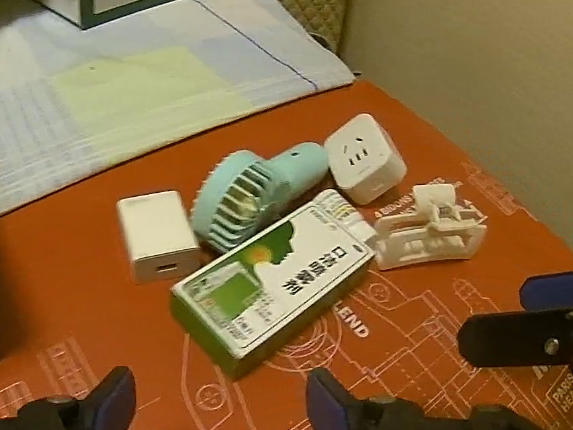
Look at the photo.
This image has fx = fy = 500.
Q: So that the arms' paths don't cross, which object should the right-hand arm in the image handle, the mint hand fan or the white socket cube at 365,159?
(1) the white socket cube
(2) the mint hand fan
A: (1)
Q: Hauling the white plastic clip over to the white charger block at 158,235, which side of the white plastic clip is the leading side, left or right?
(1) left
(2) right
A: (1)
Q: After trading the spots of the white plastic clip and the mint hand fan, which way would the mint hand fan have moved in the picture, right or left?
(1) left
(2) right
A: (2)
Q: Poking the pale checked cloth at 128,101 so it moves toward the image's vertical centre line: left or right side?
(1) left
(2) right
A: (1)
